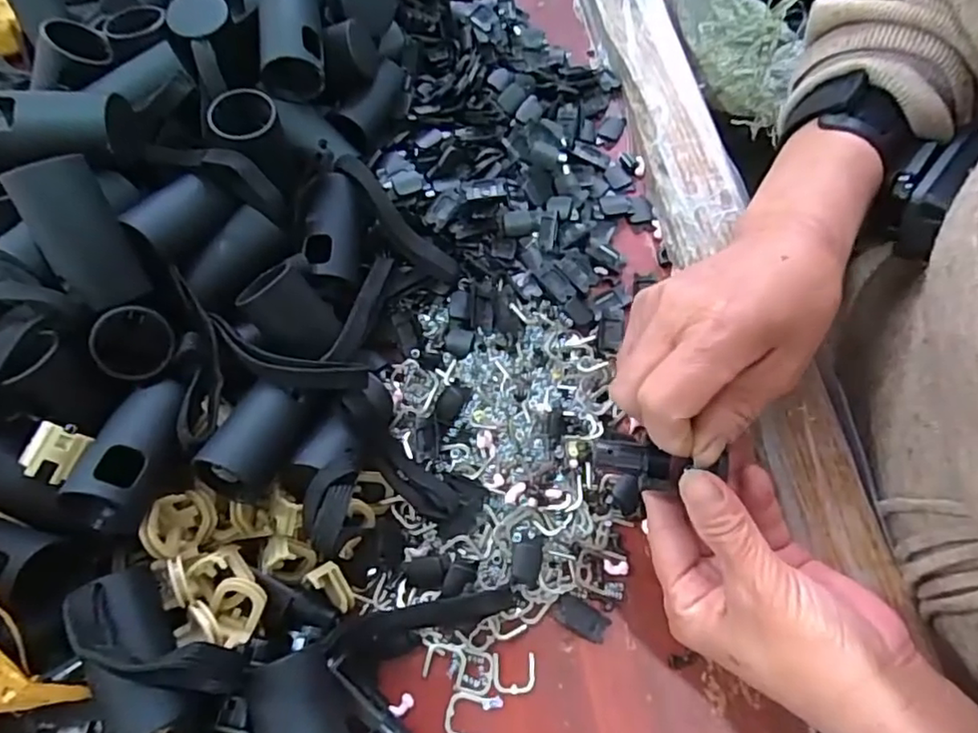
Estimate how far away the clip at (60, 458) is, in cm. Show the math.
Opposite edges: (62, 426), (32, 478)
Actual size ≈ 2.5 cm
Size in the image = √((62 − 32)² + (478 − 426)²) = 60 px
Focal length ≈ 610 px
Distance from the camera = focal length × actual size ÷ size in the image = 610 × 2.5 ÷ 60 = 25.4 cm
